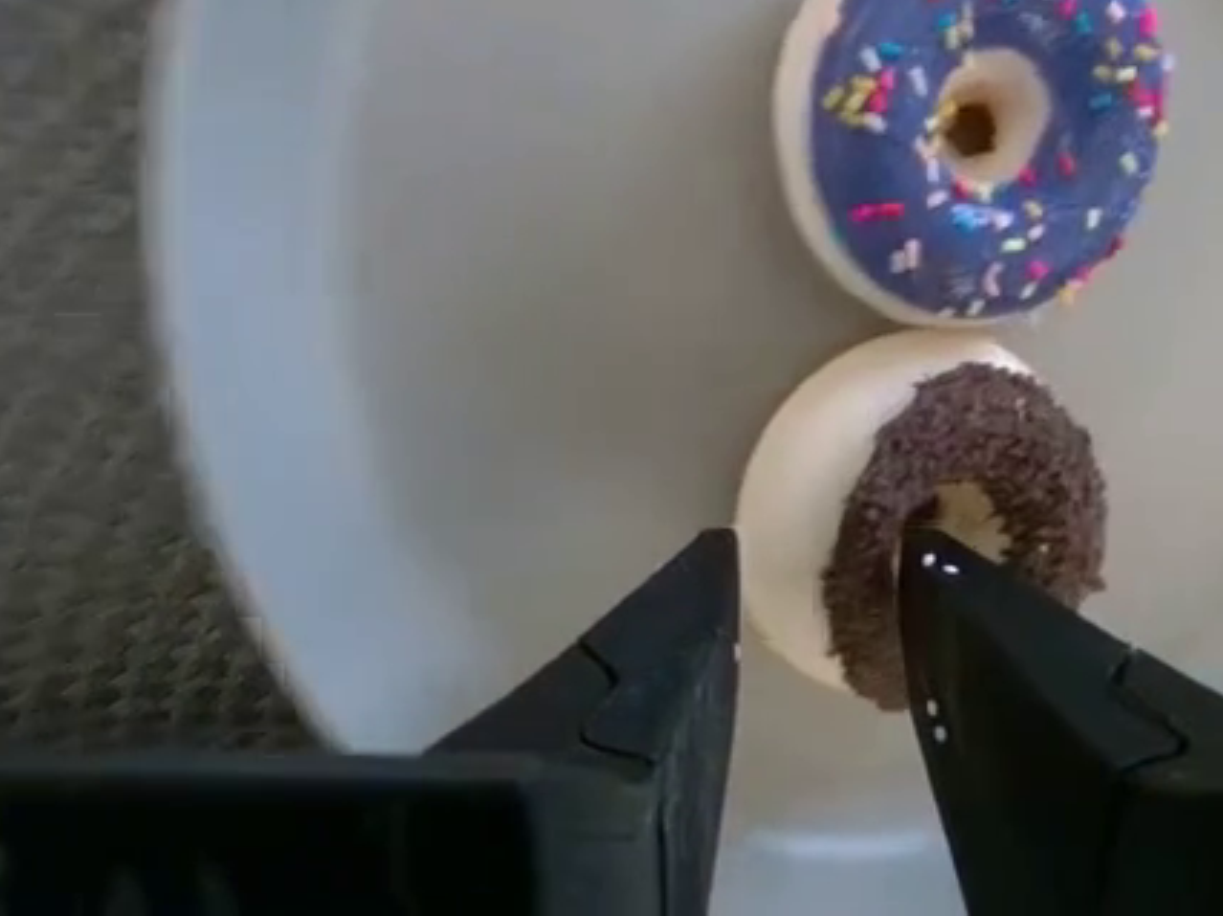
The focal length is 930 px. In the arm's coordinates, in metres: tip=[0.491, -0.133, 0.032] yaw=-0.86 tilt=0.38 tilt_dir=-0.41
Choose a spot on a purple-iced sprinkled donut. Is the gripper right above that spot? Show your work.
Purple-iced sprinkled donut: pixel (980, 107)
Spot straight below the gripper: (768, 552)
Error right in the picture ≈ 0.028 m
Error up in the picture ≈ 0.054 m
Picture right, in the arm's axes = (cos(yaw), sin(yaw)) = (cos(-0.86), sin(-0.86)) = (0.652, -0.758)
Picture up, in the arm's axes = (-sin(yaw), cos(yaw)) = (0.758, 0.652)
Move = error right × picture right + error up × picture up = 0.028 × (0.652, -0.758) + 0.054 × (0.758, 0.652) = (0.059, 0.014) m
Goal = tip + move = (0.491, -0.133) + (0.059, 0.014) = (0.550, -0.119) m
Distance to move = √(0.059² + 0.014²) = 0.061 m
Lined up (within 0.02 m)? 0.061 ≥ 0.02, so no
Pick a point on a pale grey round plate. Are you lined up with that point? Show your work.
Pale grey round plate: pixel (466, 317)
Spot straight below the gripper: (768, 552)
Error right in the picture ≈ -0.033 m
Error up in the picture ≈ 0.029 m
Picture right, in the arm's axes = (cos(yaw), sin(yaw)) = (cos(-0.86), sin(-0.86)) = (0.652, -0.758)
Picture up, in the arm's axes = (-sin(yaw), cos(yaw)) = (0.758, 0.652)
Move = error right × picture right + error up × picture up = -0.033 × (0.652, -0.758) + 0.029 × (0.758, 0.652) = (0.000, 0.044) m
Goal = tip + move = (0.491, -0.133) + (0.000, 0.044) = (0.491, -0.089) m
Distance to move = √(0.000² + 0.044²) = 0.044 m
Lined up (within 0.02 m)? 0.044 ≥ 0.02, so no
